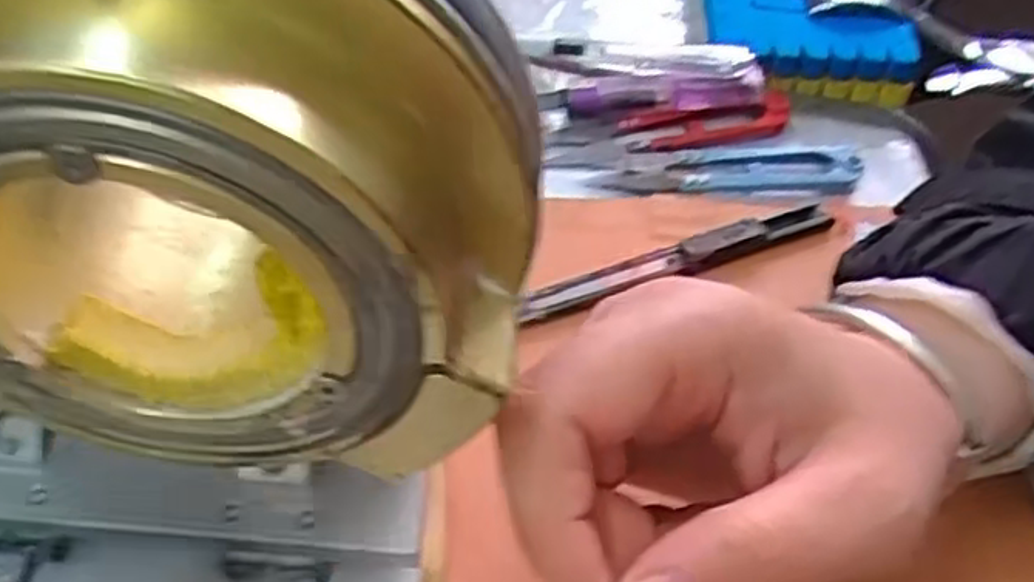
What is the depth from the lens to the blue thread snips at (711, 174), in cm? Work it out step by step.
Edge pixels: (599, 175), (863, 174)
Physical size parallel to the image plane ~ 10.2 cm
Size in the image = sqrt((863 - 599)**2 + (175 - 174)**2) = 264 px
Focal length ~ 940 px
Depth = focal length * physical size / size in the image = 940 * 10.2 / 264 = 36.3 cm
